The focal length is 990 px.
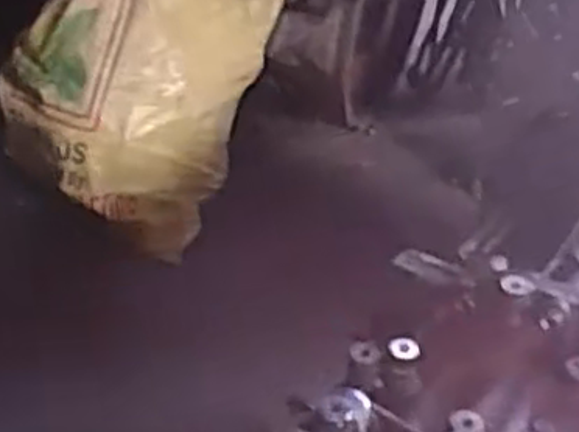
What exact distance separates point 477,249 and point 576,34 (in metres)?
0.798

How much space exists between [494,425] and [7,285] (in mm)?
1326

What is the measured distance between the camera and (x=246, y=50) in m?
1.667

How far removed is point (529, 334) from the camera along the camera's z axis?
34.89 inches

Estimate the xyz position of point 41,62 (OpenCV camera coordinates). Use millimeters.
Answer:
(-397, -245, 1561)

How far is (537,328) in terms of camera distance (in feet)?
2.921

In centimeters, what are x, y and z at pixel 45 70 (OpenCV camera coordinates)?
(-38.8, -23.2, 155.5)

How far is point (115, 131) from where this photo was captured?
1.589 metres

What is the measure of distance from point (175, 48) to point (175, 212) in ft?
0.880

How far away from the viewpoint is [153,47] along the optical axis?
154.8 centimetres

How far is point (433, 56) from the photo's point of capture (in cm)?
215.1

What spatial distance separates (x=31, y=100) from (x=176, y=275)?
0.492 m

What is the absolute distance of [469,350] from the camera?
88.9 centimetres

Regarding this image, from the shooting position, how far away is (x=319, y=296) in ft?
6.211

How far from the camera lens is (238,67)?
1685mm

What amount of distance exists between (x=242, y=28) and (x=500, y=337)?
0.921 m

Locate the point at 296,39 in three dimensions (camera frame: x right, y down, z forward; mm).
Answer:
(14, -365, 2045)

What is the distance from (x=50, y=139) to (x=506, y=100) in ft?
2.681
